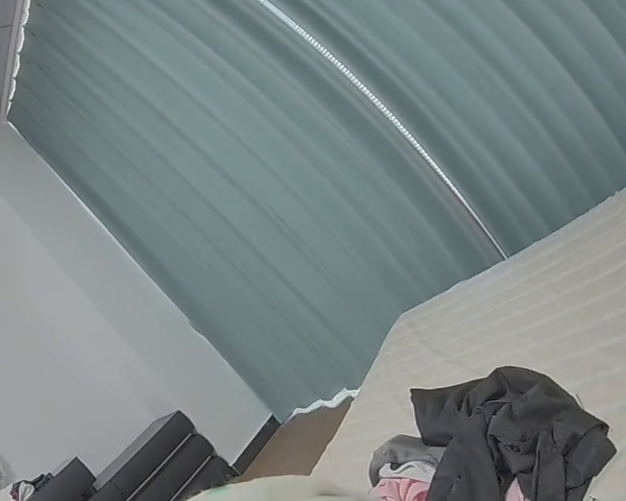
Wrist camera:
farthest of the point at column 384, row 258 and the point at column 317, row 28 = point at column 384, row 258
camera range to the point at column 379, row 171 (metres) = 1.67
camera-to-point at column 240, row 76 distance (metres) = 1.69
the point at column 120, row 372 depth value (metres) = 2.27
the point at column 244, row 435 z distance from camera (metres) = 2.39
